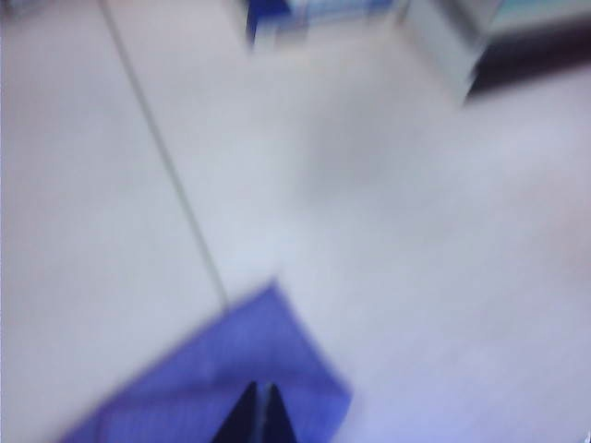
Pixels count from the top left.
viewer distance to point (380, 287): 357 mm
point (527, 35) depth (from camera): 461 mm
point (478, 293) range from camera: 376 mm
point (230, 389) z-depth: 289 mm
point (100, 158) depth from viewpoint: 350 mm
